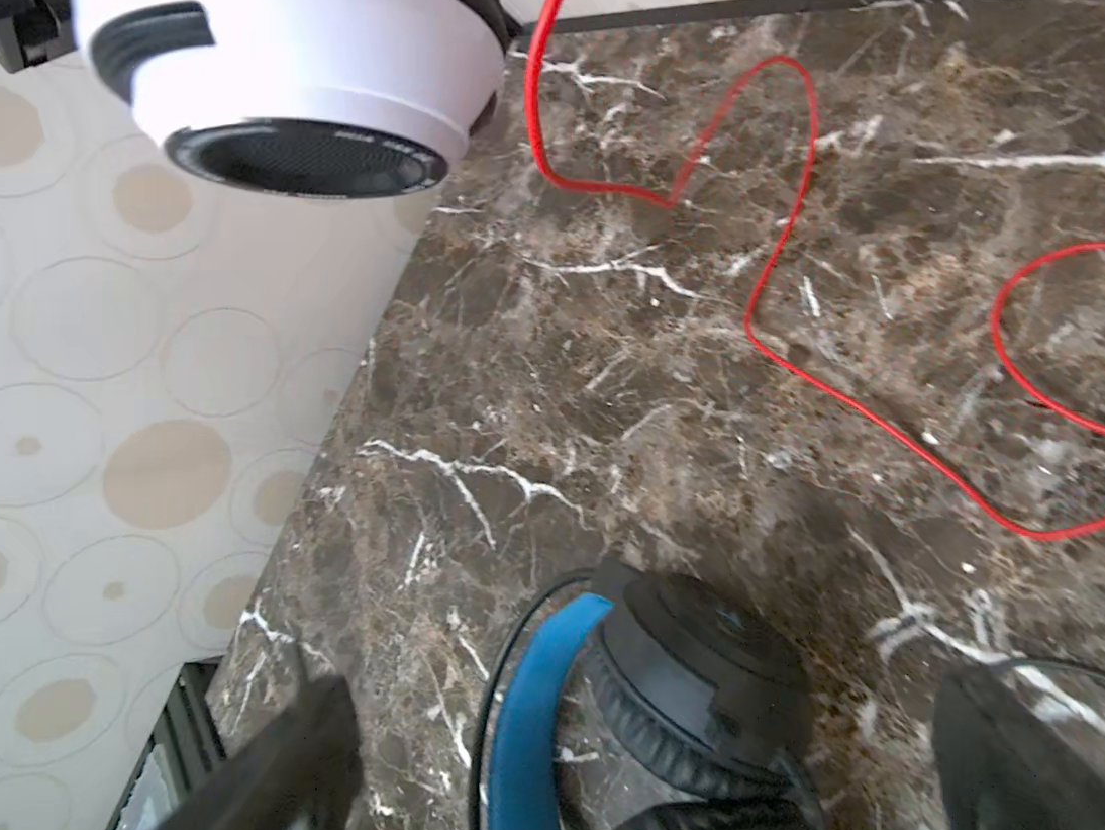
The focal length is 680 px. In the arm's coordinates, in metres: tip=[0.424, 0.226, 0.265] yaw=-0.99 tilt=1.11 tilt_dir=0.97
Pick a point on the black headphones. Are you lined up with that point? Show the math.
Black headphones: pixel (695, 673)
Going straight down, the gripper lands at: (1023, 717)
Offset right in the image ~ -0.096 m
Offset up in the image ~ 0.014 m
Image right, in the arm's axes = (cos(yaw), sin(yaw)) = (cos(-0.99), sin(-0.99)) = (0.549, -0.836)
Image up, in the arm's axes = (-sin(yaw), cos(yaw)) = (0.836, 0.549)
Move = offset right * image right + offset up * image up = -0.096 * (0.549, -0.836) + 0.014 * (0.836, 0.549) = (-0.041, 0.088) m
Goal = tip + move = (0.424, 0.226) + (-0.041, 0.088) = (0.383, 0.314) m
Distance to move = sqrt((-0.041)**2 + 0.088**2) = 0.097 m
Lined up (within 0.02 m)? 0.097 >= 0.02, so no
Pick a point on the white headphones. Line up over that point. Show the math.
White headphones: pixel (291, 16)
Going straight down, the gripper lands at: (1023, 717)
Offset right in the image ~ -0.054 m
Offset up in the image ~ 0.122 m
Image right, in the arm's axes = (cos(yaw), sin(yaw)) = (cos(-0.99), sin(-0.99)) = (0.549, -0.836)
Image up, in the arm's axes = (-sin(yaw), cos(yaw)) = (0.836, 0.549)
Move = offset right * image right + offset up * image up = -0.054 * (0.549, -0.836) + 0.122 * (0.836, 0.549) = (0.072, 0.112) m
Goal = tip + move = (0.424, 0.226) + (0.072, 0.112) = (0.496, 0.338) m
Distance to move = sqrt(0.072**2 + 0.112**2) = 0.133 m
Already lined up (within 0.02 m)? 0.133 >= 0.02, so no
